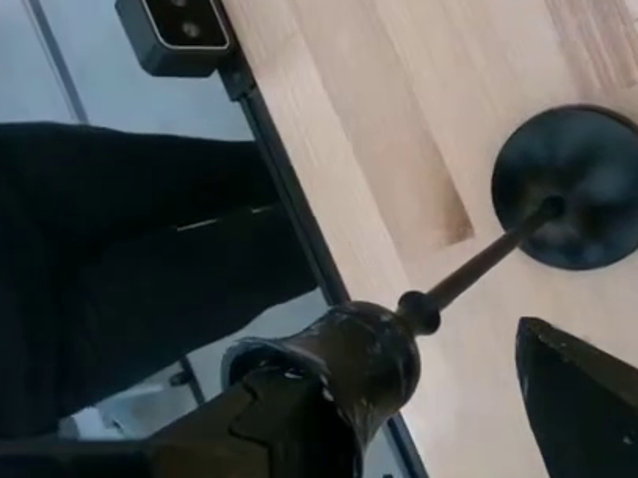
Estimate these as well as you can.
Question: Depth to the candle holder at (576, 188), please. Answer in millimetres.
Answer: 191

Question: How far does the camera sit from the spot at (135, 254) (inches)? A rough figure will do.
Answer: 22

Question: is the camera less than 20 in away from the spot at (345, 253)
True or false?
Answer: true

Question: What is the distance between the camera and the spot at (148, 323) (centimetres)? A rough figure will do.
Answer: 55

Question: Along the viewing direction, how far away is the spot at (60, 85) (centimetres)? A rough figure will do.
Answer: 167

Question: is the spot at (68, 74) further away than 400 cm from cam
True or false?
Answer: false

